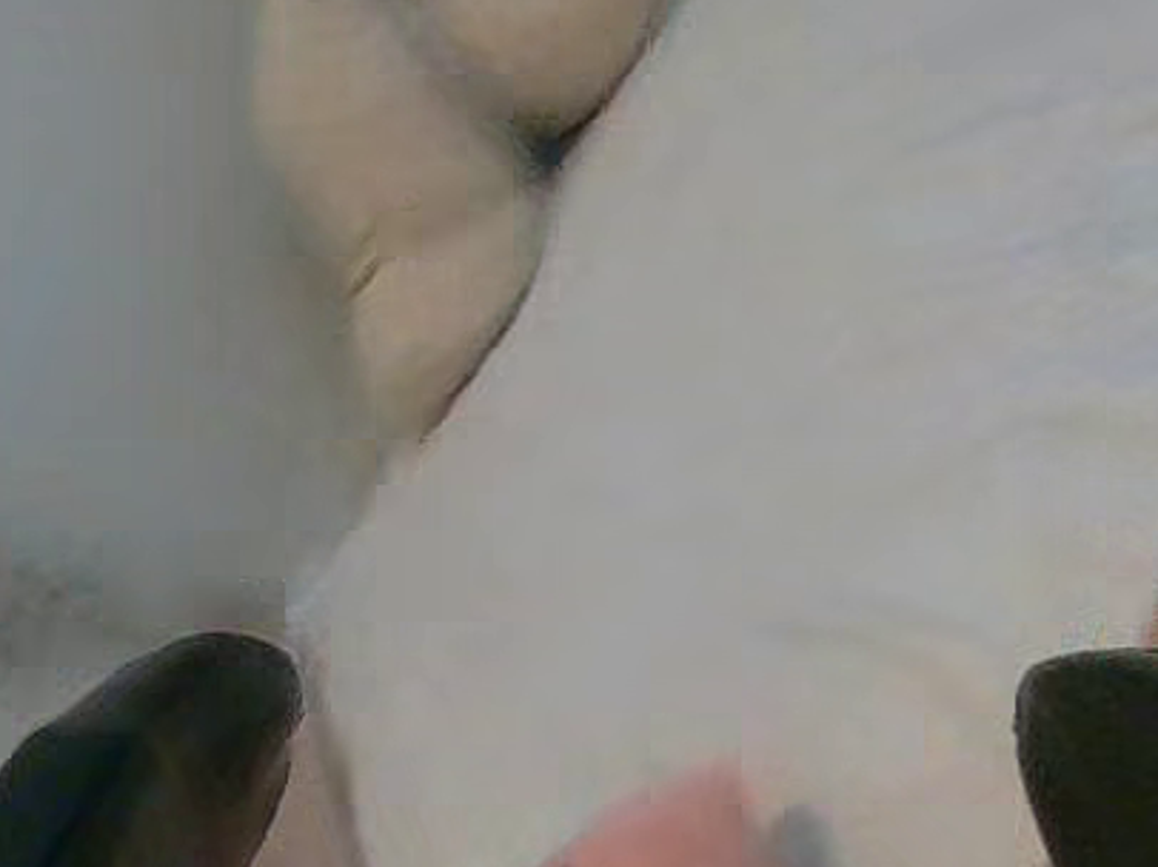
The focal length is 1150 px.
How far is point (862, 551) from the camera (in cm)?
40.9
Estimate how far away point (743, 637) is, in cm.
45.0
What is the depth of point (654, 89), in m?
0.90
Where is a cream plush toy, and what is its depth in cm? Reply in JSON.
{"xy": [440, 27], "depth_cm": 92.4}
